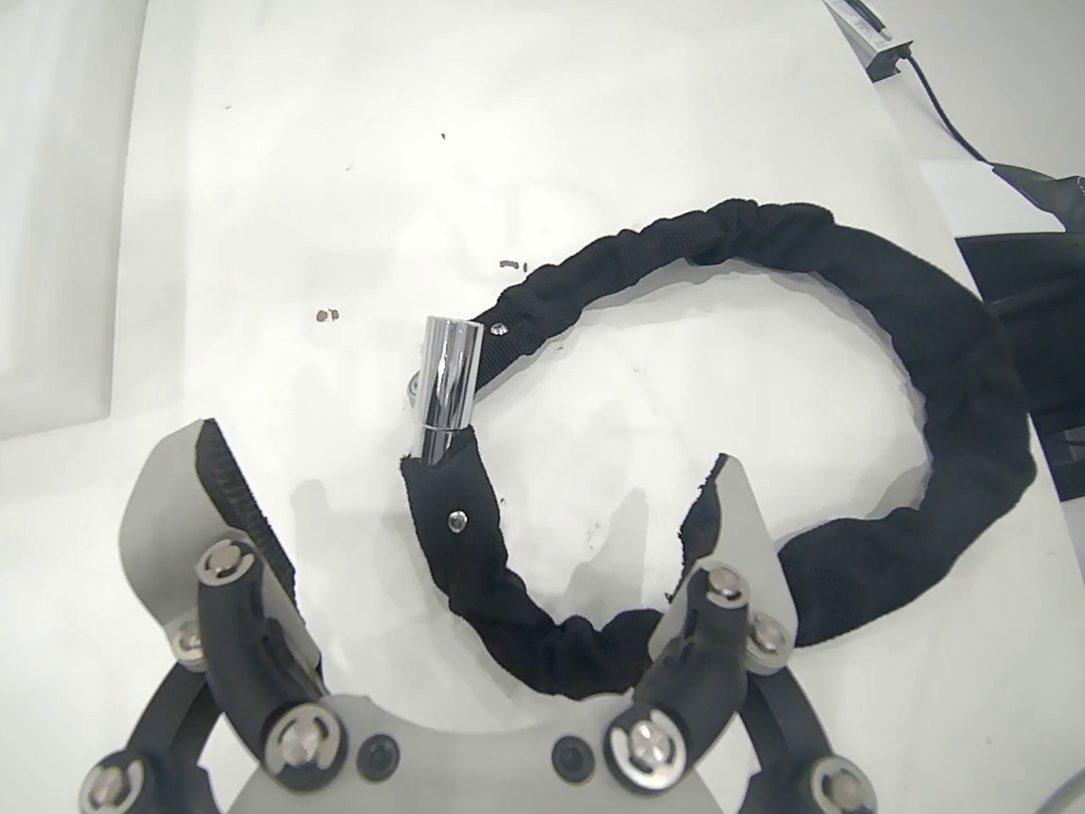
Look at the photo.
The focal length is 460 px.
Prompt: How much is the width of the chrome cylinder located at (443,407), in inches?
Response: 0.7 inches.

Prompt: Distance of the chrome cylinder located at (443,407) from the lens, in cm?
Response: 13.9 centimetres.

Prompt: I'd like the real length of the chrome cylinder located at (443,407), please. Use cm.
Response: 4.4 centimetres.

